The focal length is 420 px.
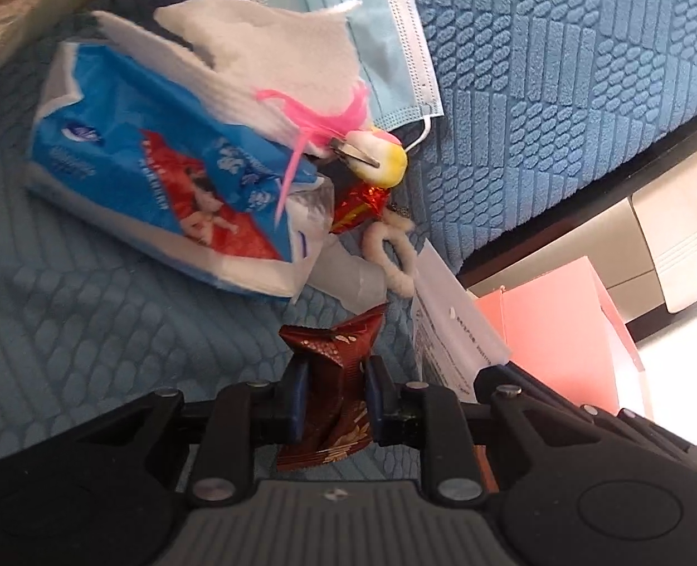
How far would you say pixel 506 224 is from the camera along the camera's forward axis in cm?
33.4

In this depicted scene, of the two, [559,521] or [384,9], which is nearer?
[559,521]

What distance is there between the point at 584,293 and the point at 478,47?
0.212 metres

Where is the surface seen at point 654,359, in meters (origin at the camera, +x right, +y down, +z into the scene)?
(0.522, 0.134, 0.564)

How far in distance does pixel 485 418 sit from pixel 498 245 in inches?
11.43

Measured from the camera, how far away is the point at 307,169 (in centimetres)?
19.7

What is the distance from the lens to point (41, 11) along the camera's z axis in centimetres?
13.2

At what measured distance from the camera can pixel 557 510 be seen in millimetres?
52

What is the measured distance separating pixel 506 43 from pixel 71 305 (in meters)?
0.284

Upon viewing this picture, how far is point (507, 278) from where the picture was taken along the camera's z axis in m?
0.383

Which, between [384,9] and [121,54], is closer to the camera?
[121,54]

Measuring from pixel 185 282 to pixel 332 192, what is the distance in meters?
0.093

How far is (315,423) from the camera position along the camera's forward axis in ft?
0.446

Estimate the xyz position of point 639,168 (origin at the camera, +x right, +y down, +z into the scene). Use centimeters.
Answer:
(24.2, -9.3, 27.7)

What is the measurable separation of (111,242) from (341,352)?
11.2 centimetres

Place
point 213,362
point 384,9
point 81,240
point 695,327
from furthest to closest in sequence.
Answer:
point 695,327 > point 384,9 > point 213,362 > point 81,240

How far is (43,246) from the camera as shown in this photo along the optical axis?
138 millimetres

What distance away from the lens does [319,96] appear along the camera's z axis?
20.7 cm

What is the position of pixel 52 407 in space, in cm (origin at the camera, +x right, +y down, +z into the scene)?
(-10.9, 4.7, 12.2)

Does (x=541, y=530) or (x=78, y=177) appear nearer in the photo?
(x=541, y=530)

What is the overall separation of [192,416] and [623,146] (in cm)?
33.4

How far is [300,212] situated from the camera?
0.649 ft

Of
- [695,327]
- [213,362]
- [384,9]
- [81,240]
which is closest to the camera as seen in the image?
[81,240]
